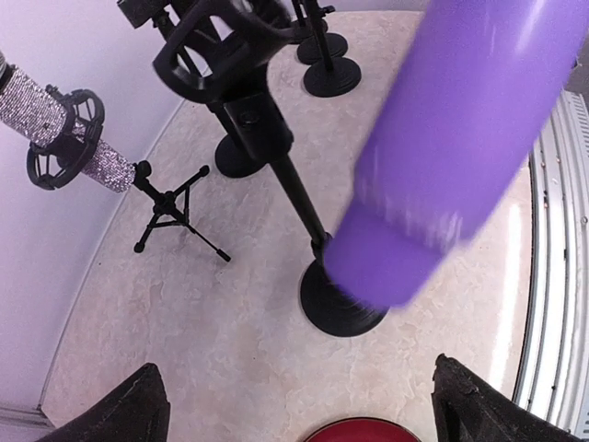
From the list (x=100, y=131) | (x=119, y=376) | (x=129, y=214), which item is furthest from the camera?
(x=129, y=214)

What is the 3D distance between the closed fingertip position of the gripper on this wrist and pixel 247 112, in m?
0.112

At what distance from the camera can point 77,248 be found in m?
0.533

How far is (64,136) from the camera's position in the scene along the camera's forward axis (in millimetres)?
215

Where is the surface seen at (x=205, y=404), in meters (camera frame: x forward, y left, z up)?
(0.365, 0.116, -0.237)

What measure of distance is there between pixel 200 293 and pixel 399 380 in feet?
0.957

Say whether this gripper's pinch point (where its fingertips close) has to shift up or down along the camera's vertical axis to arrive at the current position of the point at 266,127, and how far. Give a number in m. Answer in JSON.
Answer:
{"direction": "up", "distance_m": 0.095}

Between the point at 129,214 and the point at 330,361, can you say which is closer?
the point at 330,361

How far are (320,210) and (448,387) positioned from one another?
37.7cm

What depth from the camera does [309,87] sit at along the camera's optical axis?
57.9 centimetres

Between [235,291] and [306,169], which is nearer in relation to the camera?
[235,291]

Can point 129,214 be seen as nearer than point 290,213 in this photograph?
No

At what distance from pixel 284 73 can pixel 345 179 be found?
12.50 inches

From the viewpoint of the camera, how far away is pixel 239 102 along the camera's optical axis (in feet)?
0.445

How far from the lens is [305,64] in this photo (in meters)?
0.633

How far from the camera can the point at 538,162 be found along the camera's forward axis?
0.381 metres

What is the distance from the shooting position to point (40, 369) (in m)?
0.459

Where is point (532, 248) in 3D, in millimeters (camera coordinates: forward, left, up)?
(337, -301, -34)

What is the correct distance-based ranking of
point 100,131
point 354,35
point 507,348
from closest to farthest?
point 100,131 → point 507,348 → point 354,35

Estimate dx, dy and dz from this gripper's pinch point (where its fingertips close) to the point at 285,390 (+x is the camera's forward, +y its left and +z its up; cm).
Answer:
(25.5, 1.3, -14.9)

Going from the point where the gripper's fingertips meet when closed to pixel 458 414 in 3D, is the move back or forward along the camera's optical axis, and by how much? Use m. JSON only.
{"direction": "back", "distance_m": 0.018}

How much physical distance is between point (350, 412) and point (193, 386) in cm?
20.7

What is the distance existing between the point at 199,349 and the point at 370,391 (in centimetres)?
23.0

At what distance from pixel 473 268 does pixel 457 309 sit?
0.182 feet

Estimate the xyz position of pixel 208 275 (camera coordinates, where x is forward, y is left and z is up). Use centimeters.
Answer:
(45.6, 12.6, -7.8)

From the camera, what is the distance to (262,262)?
440 millimetres

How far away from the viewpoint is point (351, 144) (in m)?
0.494
